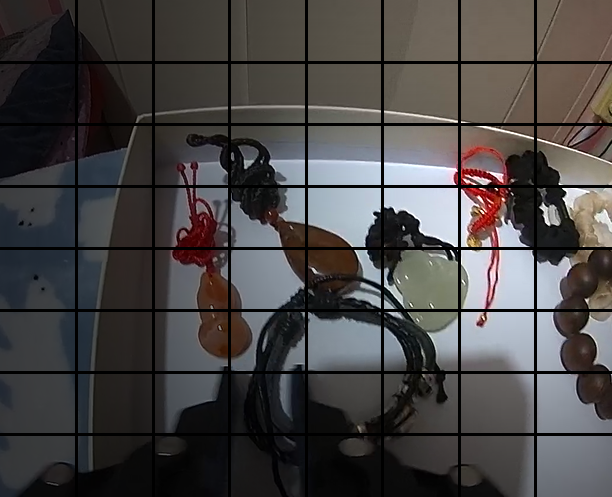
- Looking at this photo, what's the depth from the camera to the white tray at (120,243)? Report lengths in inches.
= 4.7
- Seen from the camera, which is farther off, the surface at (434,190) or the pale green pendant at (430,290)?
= surface at (434,190)
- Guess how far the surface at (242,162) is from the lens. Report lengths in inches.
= 6.1
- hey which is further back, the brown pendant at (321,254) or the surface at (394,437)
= brown pendant at (321,254)
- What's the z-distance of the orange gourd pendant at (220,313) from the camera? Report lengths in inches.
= 5.2
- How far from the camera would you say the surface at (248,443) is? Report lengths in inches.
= 4.5
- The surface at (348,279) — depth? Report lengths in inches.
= 5.6
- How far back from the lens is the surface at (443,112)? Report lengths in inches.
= 39.8
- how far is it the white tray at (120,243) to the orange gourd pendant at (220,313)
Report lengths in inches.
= 1.8
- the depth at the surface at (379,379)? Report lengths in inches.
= 5.3
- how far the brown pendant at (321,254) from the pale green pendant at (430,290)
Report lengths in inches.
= 1.9
